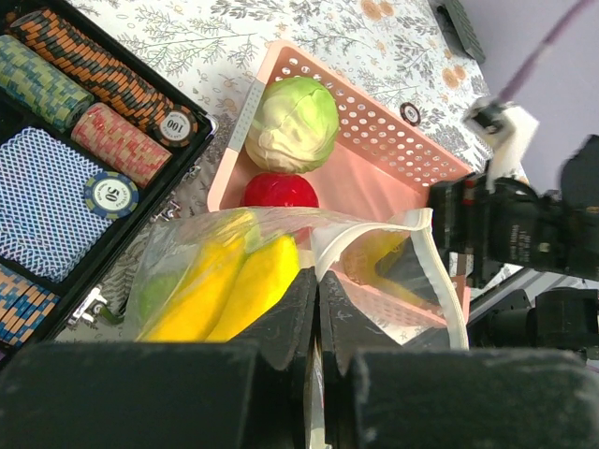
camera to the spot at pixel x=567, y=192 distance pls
22.3 centimeters
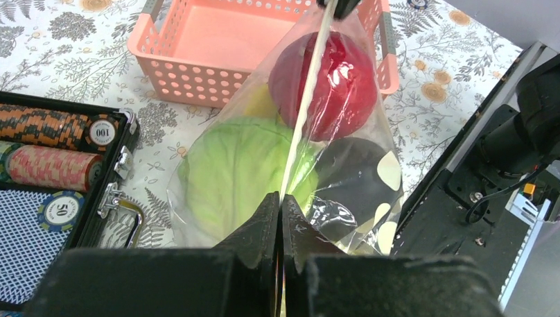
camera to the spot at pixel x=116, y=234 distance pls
29.7 centimeters
